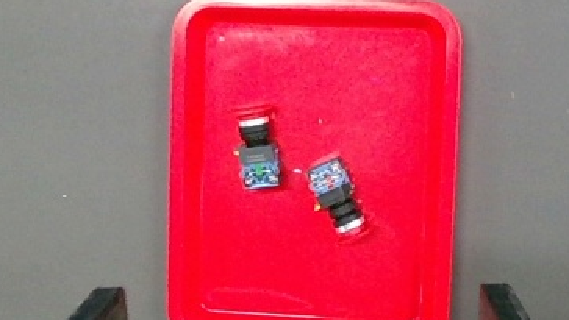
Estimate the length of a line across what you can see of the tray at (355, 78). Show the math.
True size ~ 26.6 cm
Opposite edges: (171, 174), (453, 180)
Size in pixels = sqrt((453 - 171)**2 + (180 - 174)**2) = 282 px
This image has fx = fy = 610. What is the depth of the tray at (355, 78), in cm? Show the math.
Distance from the camera = focal length * true size / size in pixels = 610 * 26.6 / 282 = 57.5 cm
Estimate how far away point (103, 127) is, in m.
0.599
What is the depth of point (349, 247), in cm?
58.8
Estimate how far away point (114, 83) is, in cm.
59.6
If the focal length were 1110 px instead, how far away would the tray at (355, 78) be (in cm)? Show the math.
Distance from the camera = focal length * true size / size in pixels = 1110 * 26.6 / 282 = 104.7 cm
